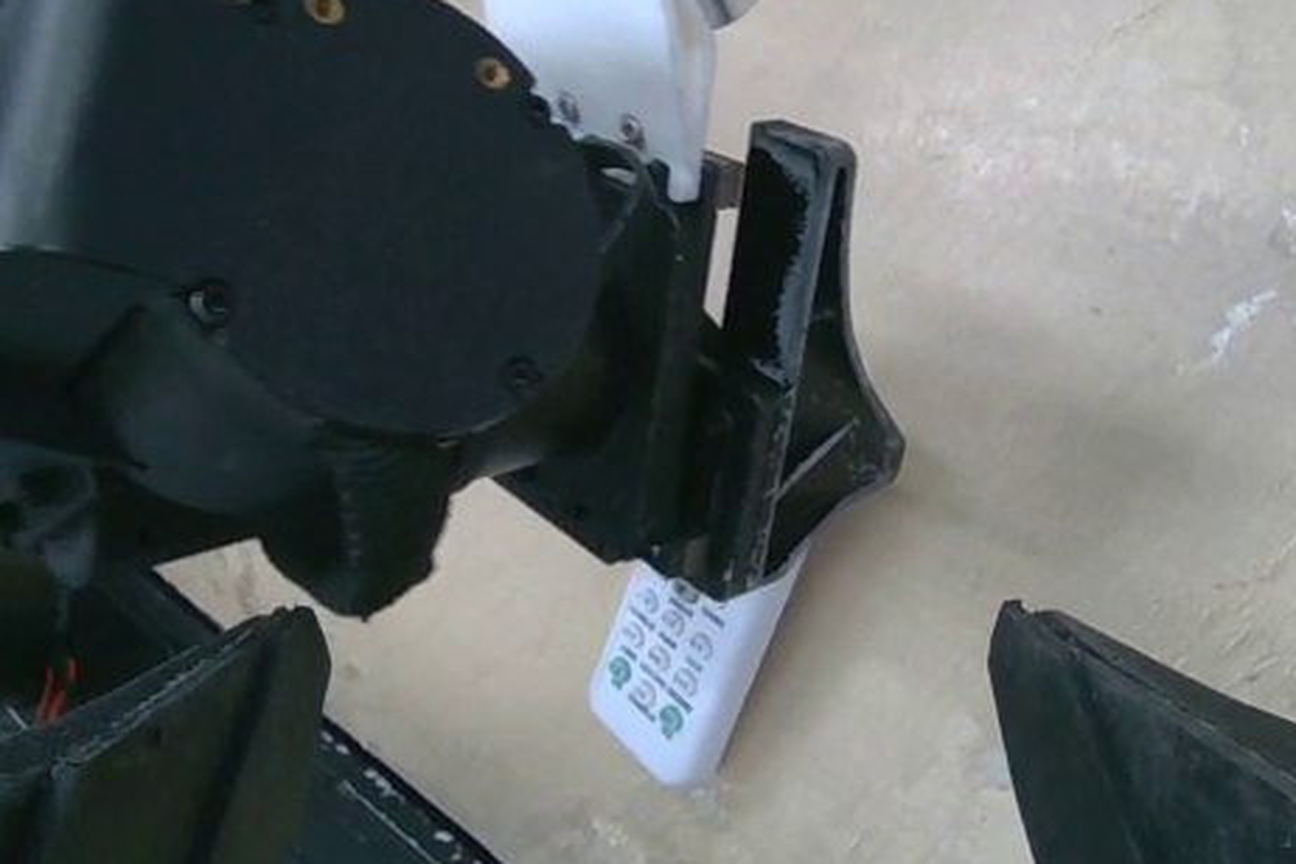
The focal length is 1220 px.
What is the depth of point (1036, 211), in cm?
34.8
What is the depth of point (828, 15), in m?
0.407
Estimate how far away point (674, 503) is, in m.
0.255
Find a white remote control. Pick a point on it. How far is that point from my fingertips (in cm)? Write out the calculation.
Where the fingertips would meet: pixel (657, 609), depth ≈ 14.8 cm
White remote control: pixel (688, 640), depth ≈ 33.9 cm
Forward = object depth - fingertip depth = 33.9 - 14.8 = 19.1 cm
Right of the fingertips ≈ 0.6 cm
Down from the fingertips ≈ 4.3 cm
Straight-line distance = √(forward² + right² + down²) = √(19.1² + 0.6² + 4.3²) = 19.6 cm
